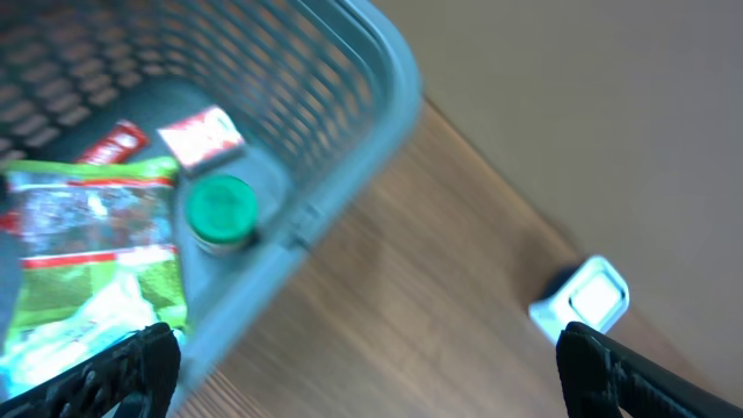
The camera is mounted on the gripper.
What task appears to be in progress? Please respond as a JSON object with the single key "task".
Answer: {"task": "moving small items into or out of a basket"}
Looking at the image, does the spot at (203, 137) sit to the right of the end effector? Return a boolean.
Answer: False
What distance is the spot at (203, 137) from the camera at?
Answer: 436 mm.
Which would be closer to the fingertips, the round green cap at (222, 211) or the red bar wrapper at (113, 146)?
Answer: The round green cap.
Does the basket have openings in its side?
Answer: Yes, the side of the basket has a pattern of openings.
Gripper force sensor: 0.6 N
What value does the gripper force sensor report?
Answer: 0.6 N
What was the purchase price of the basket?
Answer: The price of the basket cannot be determined from the photo.
